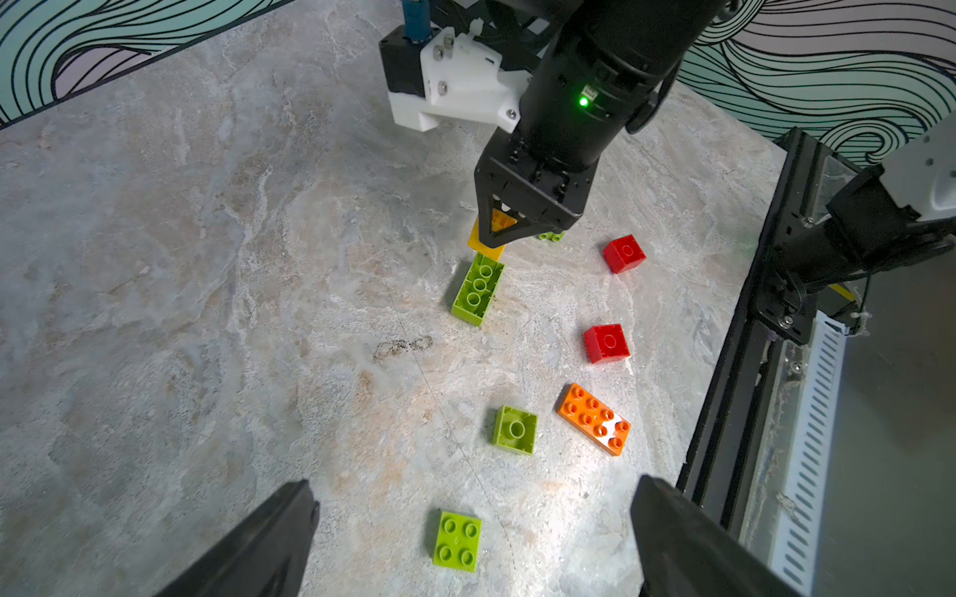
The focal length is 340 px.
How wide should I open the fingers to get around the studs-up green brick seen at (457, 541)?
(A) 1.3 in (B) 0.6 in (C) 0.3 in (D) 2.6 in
A
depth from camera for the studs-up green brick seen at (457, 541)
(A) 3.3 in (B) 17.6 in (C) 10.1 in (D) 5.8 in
C
